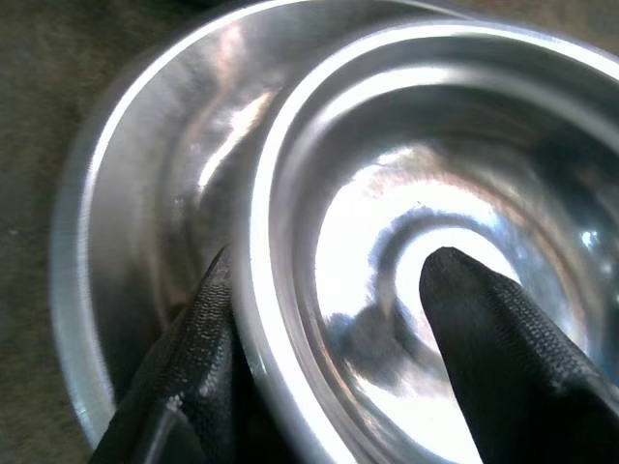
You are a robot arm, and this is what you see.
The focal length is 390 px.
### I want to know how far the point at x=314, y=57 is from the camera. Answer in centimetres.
That's 10.5 cm.

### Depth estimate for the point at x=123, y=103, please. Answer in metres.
Estimated at 0.103 m.

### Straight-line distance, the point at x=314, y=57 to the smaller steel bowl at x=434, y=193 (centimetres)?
I'd say 5.9 cm.

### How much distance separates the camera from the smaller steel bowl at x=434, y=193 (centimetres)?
Close to 13.2 cm.

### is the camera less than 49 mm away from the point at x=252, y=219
no

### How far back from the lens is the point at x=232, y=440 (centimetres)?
It's about 6.3 cm away.

